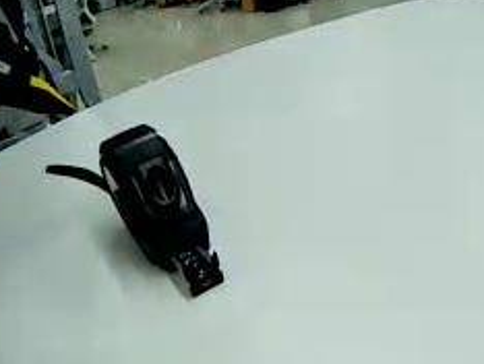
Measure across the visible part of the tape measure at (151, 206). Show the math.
True size ≈ 5.3 cm
Edges: (130, 230), (183, 170)
Size in pixels = √((183 − 130)² + (230 − 170)²) = 80 px
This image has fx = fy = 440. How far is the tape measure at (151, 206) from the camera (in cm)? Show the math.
Depth = focal length × true size / size in pixels = 440 × 5.3 / 80 = 29.1 cm
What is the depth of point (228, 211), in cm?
34.0
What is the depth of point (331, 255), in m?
0.283
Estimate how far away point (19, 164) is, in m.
0.486
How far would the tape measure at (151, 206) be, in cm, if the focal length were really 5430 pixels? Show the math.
Depth = focal length × true size / size in pixels = 5430 × 5.3 / 80 = 359.7 cm
